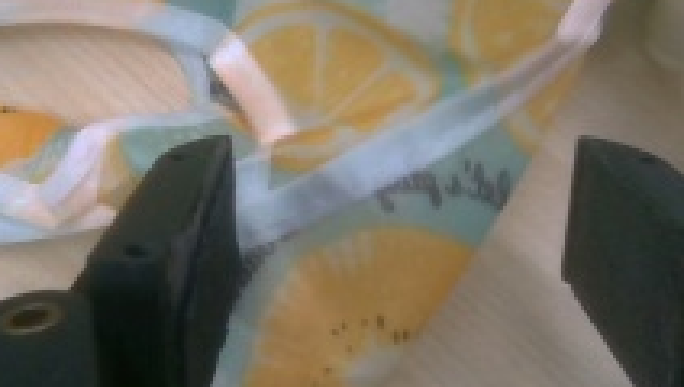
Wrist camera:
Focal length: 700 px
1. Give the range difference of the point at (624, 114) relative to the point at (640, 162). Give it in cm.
About 5.1 centimetres
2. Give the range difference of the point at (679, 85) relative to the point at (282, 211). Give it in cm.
About 2.4 centimetres
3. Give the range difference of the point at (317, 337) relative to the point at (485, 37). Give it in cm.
About -2.2 centimetres
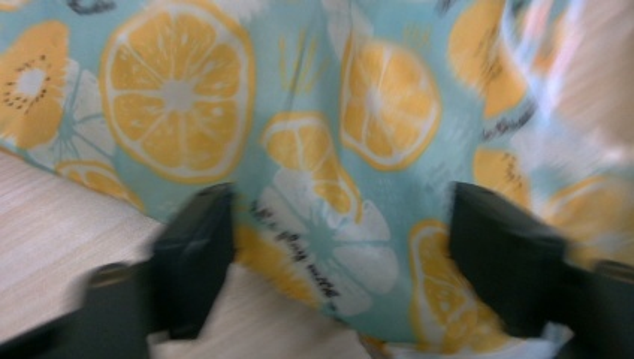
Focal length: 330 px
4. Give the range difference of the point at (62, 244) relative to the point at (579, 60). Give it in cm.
About -2.8 centimetres
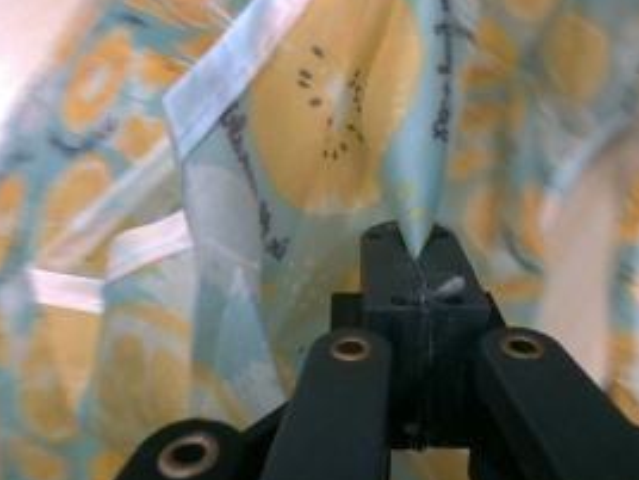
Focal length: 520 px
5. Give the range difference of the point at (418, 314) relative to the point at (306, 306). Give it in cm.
About -9.4 centimetres
